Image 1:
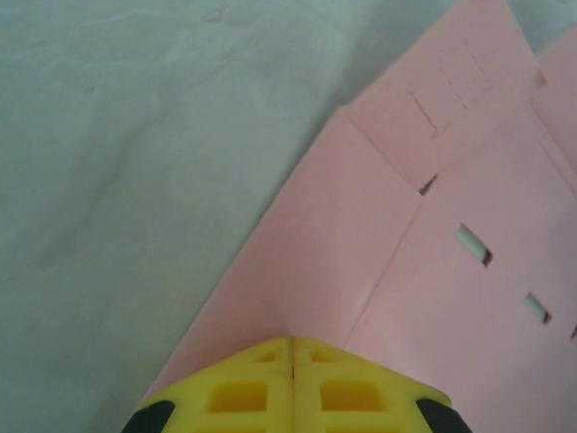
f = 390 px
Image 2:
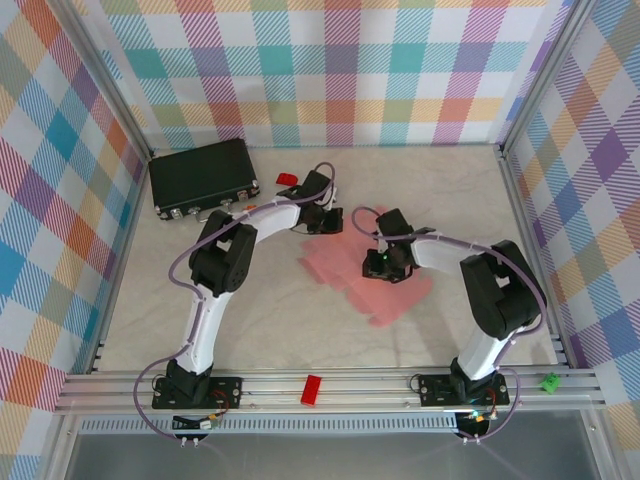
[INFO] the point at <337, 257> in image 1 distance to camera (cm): 10
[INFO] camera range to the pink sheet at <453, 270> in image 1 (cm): 12
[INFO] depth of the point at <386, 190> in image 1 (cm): 11
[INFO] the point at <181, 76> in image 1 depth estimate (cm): 8
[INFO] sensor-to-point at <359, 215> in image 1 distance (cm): 10
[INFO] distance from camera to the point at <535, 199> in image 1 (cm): 14
